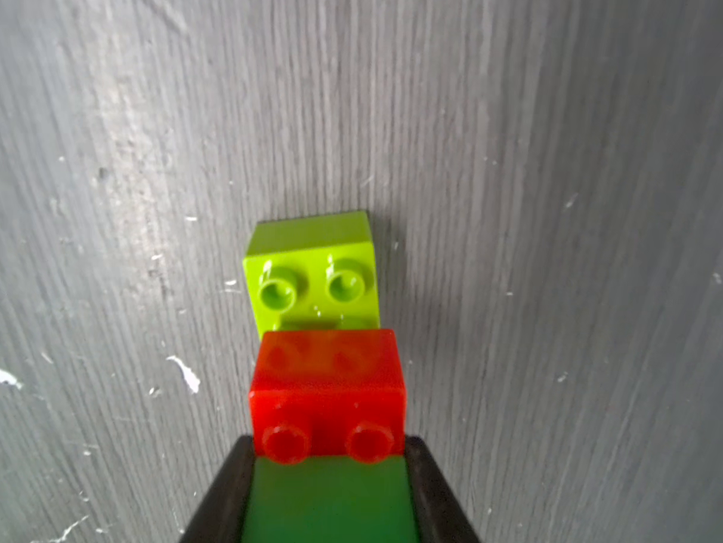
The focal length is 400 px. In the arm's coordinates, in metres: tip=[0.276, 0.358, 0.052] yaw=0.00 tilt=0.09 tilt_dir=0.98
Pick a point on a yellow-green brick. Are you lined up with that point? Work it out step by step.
Yellow-green brick: at (315, 275)
Spot straight below the gripper: (339, 347)
Offset right in the picture ≈ -0.006 m
Offset up in the picture ≈ 0.037 m
Picture right, in the arm's axes = (cos(yaw), sin(yaw)) = (cos(0.00), sin(0.00)) = (1.000, 0.000)
Picture up, in the arm's axes = (-sin(yaw), cos(yaw)) = (0.000, 1.000)
Move = offset right × picture right + offset up × picture up = -0.006 × (1.000, 0.000) + 0.037 × (0.000, 1.000) = (-0.006, 0.037) m
New position = tip + move = (0.276, 0.358) + (-0.006, 0.037) = (0.270, 0.395) m
Length of the move = √((-0.006)² + 0.037²) = 0.037 m
Lined up (within 0.02 m)? 0.037 ≥ 0.02, so no
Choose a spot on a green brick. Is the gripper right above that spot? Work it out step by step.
Green brick: at (326, 512)
Spot straight below the gripper: (339, 347)
Offset right in the picture ≈ -0.004 m
Offset up in the picture ≈ 0.011 m, after correcting for the viewing angle (in raw pixels, the point is below the landing spot)
Picture right, in the arm's axes = (cos(yaw), sin(yaw)) = (cos(0.00), sin(0.00)) = (1.000, 0.000)
Picture up, in the arm's axes = (-sin(yaw), cos(yaw)) = (0.000, 1.000)
Move = offset right × picture right + offset up × picture up = -0.004 × (1.000, 0.000) + 0.011 × (0.000, 1.000) = (-0.004, 0.011) m
New position = tip + move = (0.276, 0.358) + (-0.004, 0.011) = (0.272, 0.369) m
Length of the move = √((-0.004)² + 0.011²) = 0.012 m
Lined up (within 0.02 m)? 0.012 < 0.02, so yes
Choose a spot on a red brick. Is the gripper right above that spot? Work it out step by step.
Red brick: at (326, 386)
Spot straight below the gripper: (339, 347)
Offset right in the picture ≈ -0.004 m
Offset up in the picture ≈ 0.027 m, after correcting for the viewing angle (in raw pixels, the point is below the landing spot)
Picture right, in the arm's axes = (cos(yaw), sin(yaw)) = (cos(0.00), sin(0.00)) = (1.000, 0.000)
Picture up, in the arm's axes = (-sin(yaw), cos(yaw)) = (0.000, 1.000)
Move = offset right × picture right + offset up × picture up = -0.004 × (1.000, 0.000) + 0.027 × (0.000, 1.000) = (-0.004, 0.027) m
New position = tip + move = (0.276, 0.358) + (-0.004, 0.027) = (0.272, 0.385) m
Length of the move = √((-0.004)² + 0.027²) = 0.027 m
Lined up (within 0.02 m)? 0.027 ≥ 0.02, so no
